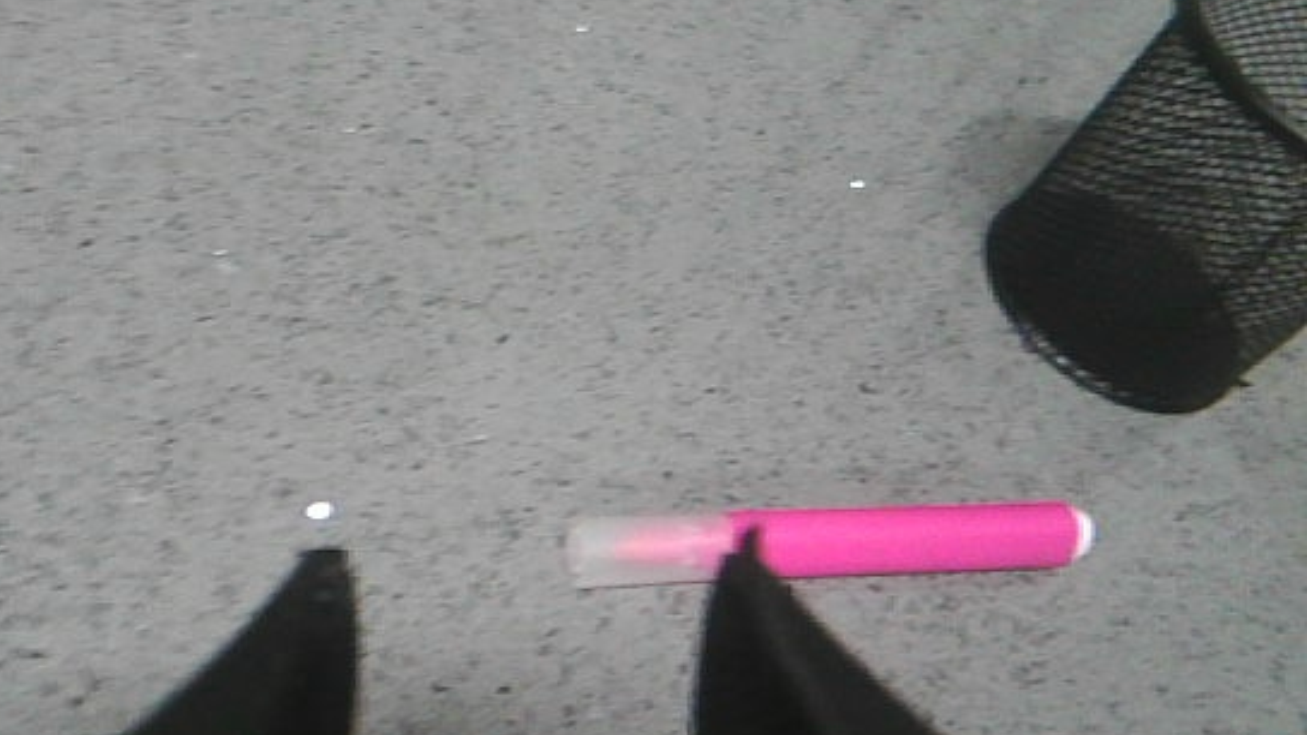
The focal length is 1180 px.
What's the as-the-crow-flies distance from the bin at pixel 1171,202 to the pen at pixel 830,544? [inches] Return JSON. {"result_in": 4.9}
Give your best guess for how wide the pen at pixel 830,544 is. [inches] Return JSON. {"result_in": 0.6}
What's the camera depth reading for the pen at pixel 830,544? [inches] Return JSON. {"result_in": 10.6}
